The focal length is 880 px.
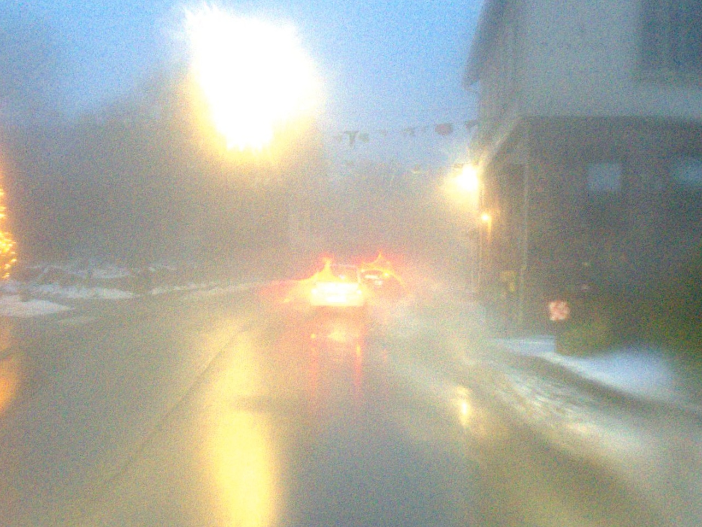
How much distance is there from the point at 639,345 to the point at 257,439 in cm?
804

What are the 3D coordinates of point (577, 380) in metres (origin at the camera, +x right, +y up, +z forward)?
(2.74, -1.36, 10.89)

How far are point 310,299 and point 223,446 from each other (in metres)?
17.3

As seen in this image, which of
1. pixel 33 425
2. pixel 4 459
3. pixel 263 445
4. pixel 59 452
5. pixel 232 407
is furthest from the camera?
pixel 232 407

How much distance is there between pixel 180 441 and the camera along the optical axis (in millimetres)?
7292

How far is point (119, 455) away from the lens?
668 cm

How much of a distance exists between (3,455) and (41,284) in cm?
2327

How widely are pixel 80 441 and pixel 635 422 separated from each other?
4742mm

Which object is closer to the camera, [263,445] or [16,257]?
[263,445]

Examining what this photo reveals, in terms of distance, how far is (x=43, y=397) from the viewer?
9.13 m

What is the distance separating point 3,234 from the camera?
2155 cm

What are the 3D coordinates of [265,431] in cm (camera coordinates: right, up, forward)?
(-77, -142, 784)

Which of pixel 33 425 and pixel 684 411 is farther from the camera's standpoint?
pixel 684 411

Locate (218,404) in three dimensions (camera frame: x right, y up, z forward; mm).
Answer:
(-1400, -1418, 9236)

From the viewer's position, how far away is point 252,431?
7834mm

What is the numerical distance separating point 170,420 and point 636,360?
23.9 ft

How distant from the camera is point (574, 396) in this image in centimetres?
955

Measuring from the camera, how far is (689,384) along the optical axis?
9537 millimetres

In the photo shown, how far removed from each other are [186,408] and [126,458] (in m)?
2.11

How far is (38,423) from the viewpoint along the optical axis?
25.2ft

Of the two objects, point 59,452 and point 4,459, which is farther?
point 59,452

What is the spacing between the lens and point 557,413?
8671 millimetres

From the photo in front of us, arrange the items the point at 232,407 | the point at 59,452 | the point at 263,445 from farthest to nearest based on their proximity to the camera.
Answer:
1. the point at 232,407
2. the point at 263,445
3. the point at 59,452
